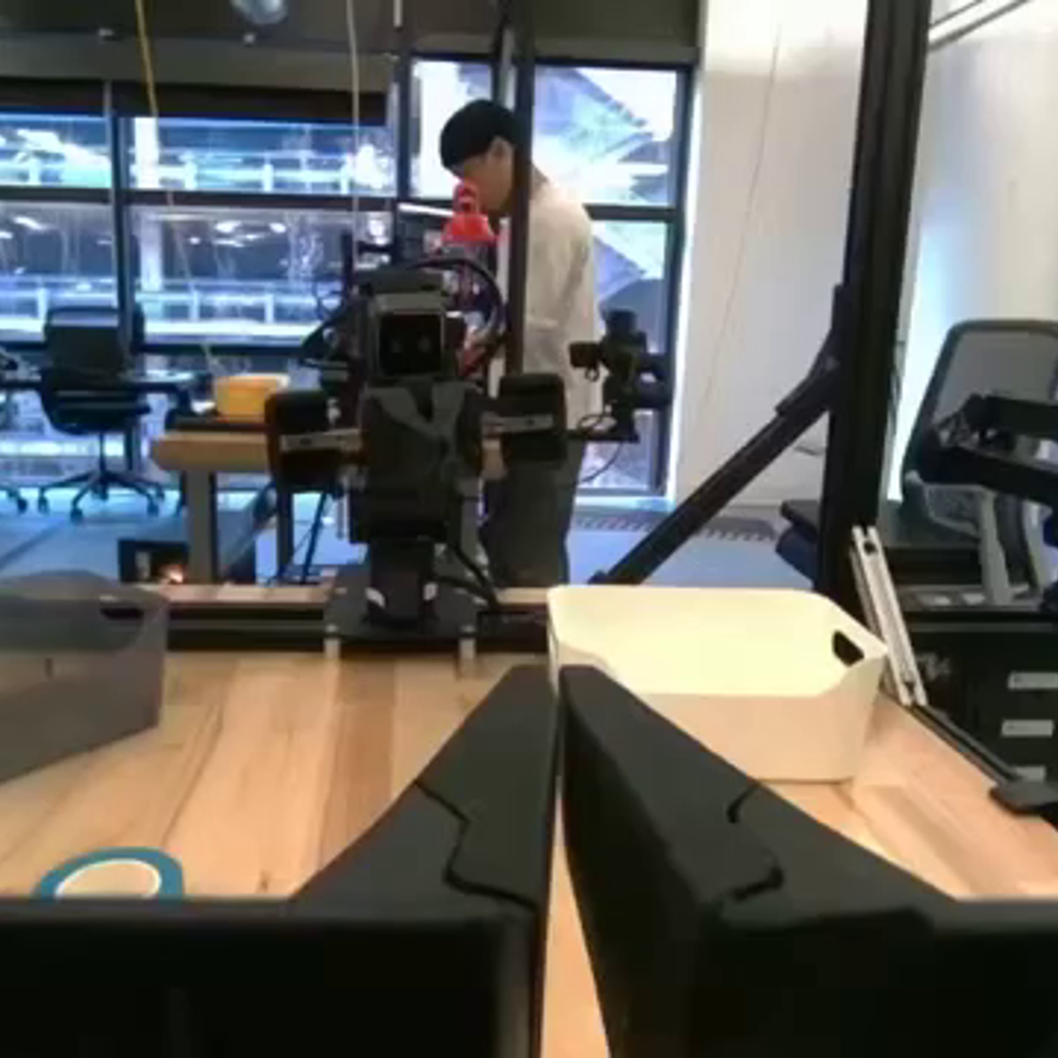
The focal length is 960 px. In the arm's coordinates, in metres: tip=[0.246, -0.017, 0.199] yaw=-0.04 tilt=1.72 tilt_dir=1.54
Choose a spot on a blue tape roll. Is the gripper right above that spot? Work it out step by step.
Blue tape roll: at (101, 856)
Going straight down, the gripper lands: below the picture
Gap right in the picture ≈ -0.188 m
Gap up in the picture ≈ 0.318 m
Picture right, in the arm's axes = (cos(yaw), sin(yaw)) = (cos(-0.04), sin(-0.04)) = (0.999, -0.040)
Picture up, in the arm's axes = (-sin(yaw), cos(yaw)) = (0.040, 0.999)
Move = gap right × picture right + gap up × picture up = -0.188 × (0.999, -0.040) + 0.318 × (0.040, 0.999) = (-0.175, 0.325) m
Goal = tip + move = (0.246, -0.017) + (-0.175, 0.325) = (0.071, 0.308) m
Distance to move = √((-0.175)² + 0.325²) = 0.369 m
Lined up (within 0.02 m)? 0.369 ≥ 0.02, so no
